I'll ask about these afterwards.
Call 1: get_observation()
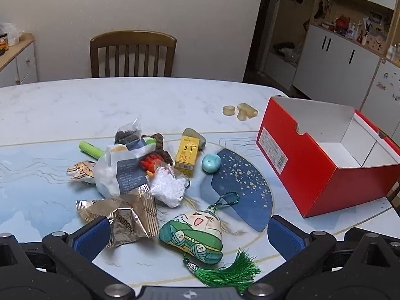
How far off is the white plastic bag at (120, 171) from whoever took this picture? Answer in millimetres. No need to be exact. 322
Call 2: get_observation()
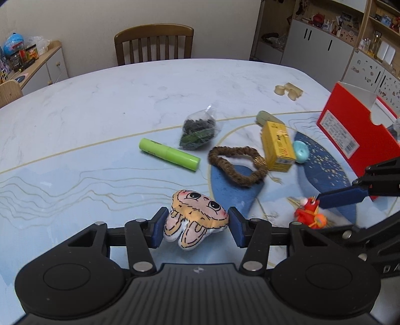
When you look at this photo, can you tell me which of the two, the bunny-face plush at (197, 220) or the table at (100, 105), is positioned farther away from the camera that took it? table
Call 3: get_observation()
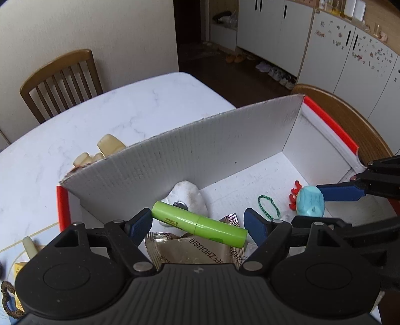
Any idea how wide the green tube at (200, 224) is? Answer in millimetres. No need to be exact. 16
